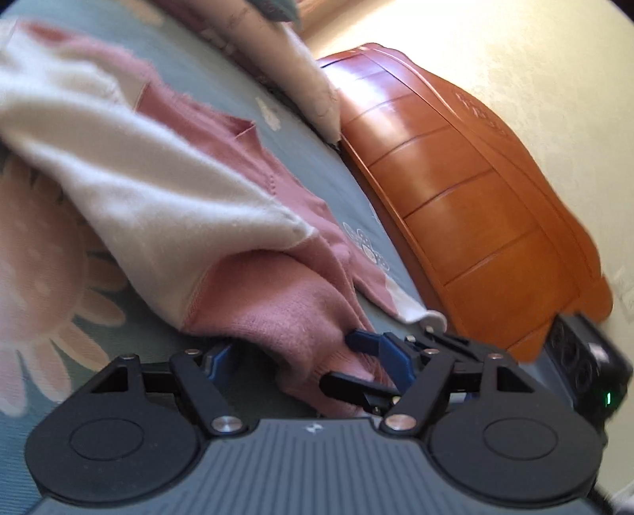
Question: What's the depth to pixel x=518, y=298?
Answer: ~69.2 centimeters.

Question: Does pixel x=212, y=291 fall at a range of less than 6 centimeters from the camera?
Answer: No.

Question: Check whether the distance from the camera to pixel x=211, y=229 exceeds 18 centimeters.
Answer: No.

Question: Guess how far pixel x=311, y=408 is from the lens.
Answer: ~18.1 centimeters.

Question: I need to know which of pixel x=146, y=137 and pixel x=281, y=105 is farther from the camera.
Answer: Pixel x=281, y=105.

